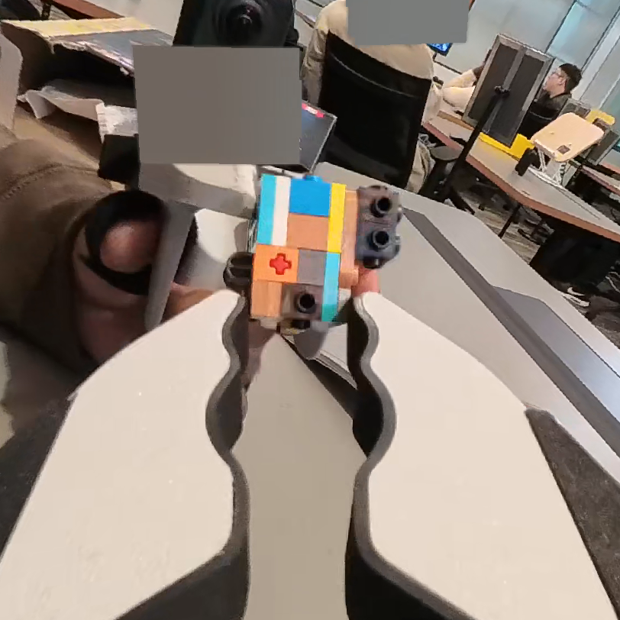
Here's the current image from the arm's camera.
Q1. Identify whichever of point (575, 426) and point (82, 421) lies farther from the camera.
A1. Point (575, 426)

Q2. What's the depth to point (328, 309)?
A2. 13.9 centimetres

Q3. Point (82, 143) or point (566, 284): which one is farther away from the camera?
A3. Point (566, 284)

